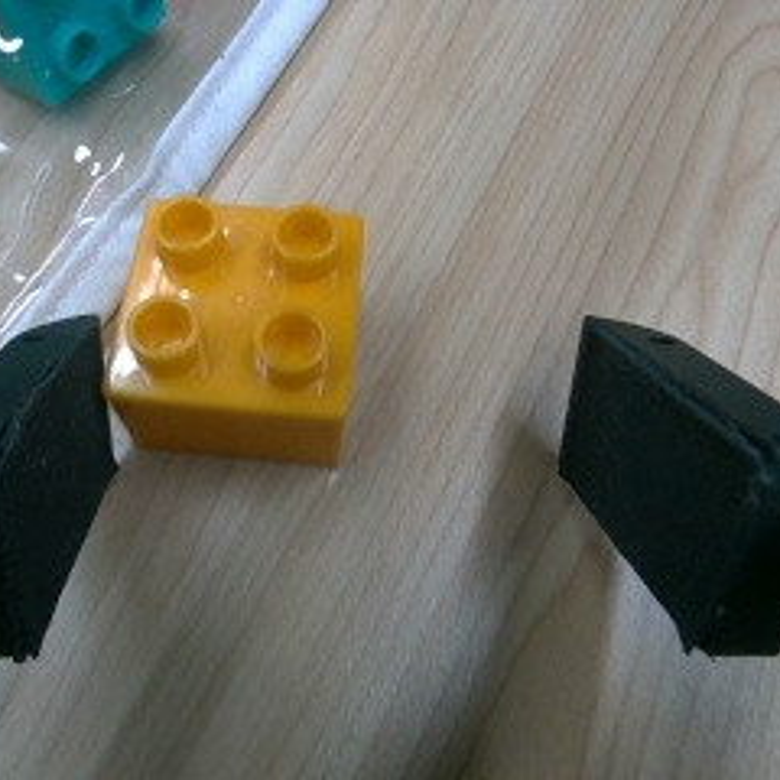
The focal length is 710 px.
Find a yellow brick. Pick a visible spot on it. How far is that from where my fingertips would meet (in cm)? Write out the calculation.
Where the fingertips would meet: pixel (326, 360), depth ~ 10.8 cm
Yellow brick: pixel (242, 329), depth ~ 9.3 cm
Forward = object depth - fingertip depth = 9.3 - 10.8 = -1.5 cm
Right of the fingertips ~ -1.2 cm
Down from the fingertips ~ -0.3 cm
Straight-line distance = sqrt(forward**2 + right**2 + down**2) = sqrt((-1.5)**2 + (-1.2)**2 + (-0.3)**2) = 1.9 cm
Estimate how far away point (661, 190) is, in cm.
12.6
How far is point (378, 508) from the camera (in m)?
0.102
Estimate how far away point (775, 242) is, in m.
0.121
